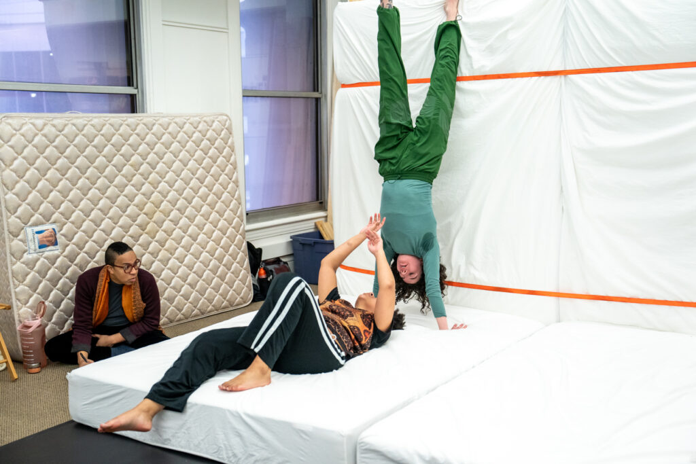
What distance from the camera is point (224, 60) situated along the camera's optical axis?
4512 millimetres

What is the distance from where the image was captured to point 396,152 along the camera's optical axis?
3244mm

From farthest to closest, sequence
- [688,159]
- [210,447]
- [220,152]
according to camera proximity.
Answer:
[220,152] → [688,159] → [210,447]

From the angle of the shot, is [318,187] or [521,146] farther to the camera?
[318,187]

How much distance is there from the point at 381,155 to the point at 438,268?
0.67m

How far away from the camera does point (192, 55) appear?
4.28m

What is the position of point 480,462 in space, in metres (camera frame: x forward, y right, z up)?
(1.71, 0.35, -0.61)

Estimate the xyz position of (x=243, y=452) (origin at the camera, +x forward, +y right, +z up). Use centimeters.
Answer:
(209, -34, -71)

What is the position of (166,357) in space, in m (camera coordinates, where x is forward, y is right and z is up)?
(2.53, -0.71, -0.49)

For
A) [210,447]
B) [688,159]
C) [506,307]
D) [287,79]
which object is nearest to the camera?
[210,447]

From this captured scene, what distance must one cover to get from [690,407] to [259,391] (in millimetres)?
1360

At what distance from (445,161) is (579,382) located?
1407 mm

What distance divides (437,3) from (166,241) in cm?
204

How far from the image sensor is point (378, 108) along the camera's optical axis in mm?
3516

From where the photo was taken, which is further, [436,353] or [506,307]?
[506,307]

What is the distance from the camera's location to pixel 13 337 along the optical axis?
3266mm

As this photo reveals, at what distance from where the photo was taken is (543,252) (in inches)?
122

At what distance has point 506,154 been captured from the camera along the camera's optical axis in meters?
3.15

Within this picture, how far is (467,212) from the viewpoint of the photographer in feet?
10.7

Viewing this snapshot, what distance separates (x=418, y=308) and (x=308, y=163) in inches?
101

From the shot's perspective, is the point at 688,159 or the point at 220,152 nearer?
the point at 688,159

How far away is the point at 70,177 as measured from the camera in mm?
3408

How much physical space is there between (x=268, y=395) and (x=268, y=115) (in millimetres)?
3353
